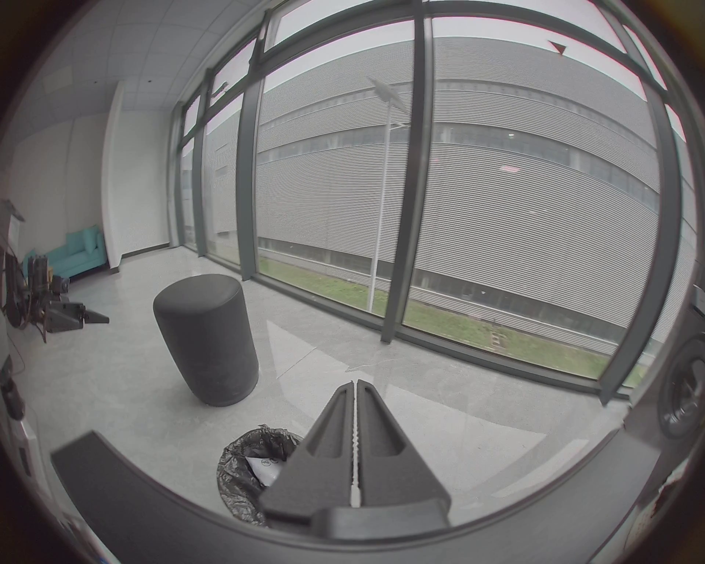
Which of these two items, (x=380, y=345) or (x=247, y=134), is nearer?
(x=380, y=345)

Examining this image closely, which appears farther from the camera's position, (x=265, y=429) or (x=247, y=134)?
(x=247, y=134)

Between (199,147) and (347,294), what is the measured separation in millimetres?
2872

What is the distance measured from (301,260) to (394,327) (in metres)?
0.833

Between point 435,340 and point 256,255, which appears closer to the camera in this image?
point 435,340

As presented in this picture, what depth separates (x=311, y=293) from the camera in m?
1.444

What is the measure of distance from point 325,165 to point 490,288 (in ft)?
3.769

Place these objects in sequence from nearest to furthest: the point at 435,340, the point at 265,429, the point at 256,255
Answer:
the point at 265,429 → the point at 435,340 → the point at 256,255

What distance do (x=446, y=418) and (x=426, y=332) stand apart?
50.9cm

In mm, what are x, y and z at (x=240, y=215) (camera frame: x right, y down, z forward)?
(-985, -591, 1489)

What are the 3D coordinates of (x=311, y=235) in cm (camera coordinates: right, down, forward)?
(-27.0, -32.3, 127.0)

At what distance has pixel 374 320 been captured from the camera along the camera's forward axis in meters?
1.177

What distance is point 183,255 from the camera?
2452 millimetres

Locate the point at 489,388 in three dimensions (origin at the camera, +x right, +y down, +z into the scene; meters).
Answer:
(0.663, 0.510, 0.711)

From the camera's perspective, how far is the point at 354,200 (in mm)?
1028

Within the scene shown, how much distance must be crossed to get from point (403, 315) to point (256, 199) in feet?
5.051

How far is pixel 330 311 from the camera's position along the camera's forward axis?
1307 mm

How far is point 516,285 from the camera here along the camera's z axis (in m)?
0.717

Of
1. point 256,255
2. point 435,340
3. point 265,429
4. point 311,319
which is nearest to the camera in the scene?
point 265,429

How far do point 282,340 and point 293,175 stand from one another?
3.621 feet

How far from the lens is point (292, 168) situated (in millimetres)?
1198

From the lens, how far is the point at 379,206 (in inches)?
37.68

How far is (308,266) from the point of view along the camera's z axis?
1.379 m
